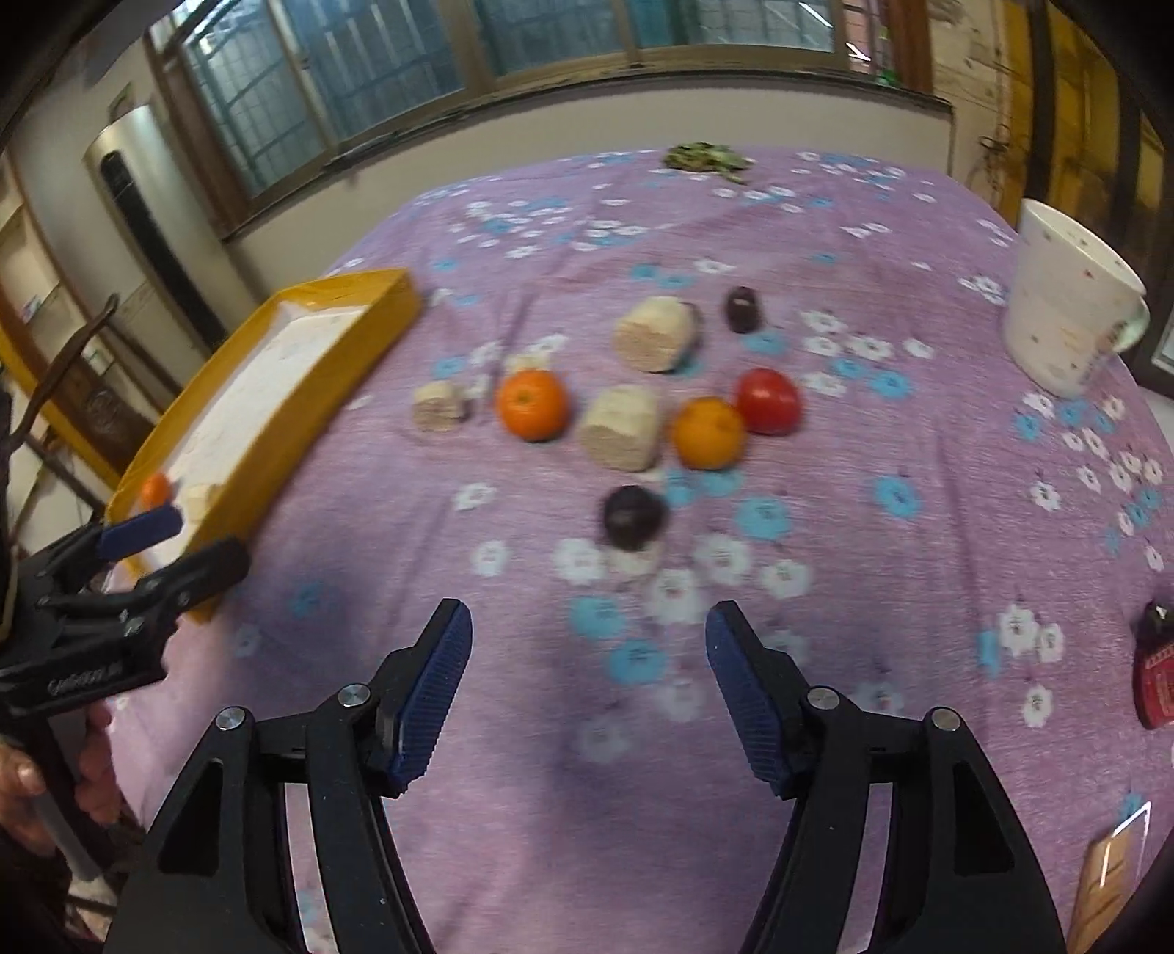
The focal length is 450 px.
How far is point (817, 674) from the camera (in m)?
0.132
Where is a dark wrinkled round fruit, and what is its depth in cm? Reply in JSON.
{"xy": [633, 511], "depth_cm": 16.8}
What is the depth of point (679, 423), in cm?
18.3
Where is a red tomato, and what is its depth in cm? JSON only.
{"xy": [768, 402], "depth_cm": 18.1}
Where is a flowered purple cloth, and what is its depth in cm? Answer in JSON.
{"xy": [960, 538], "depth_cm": 14.2}
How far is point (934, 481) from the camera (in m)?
0.160
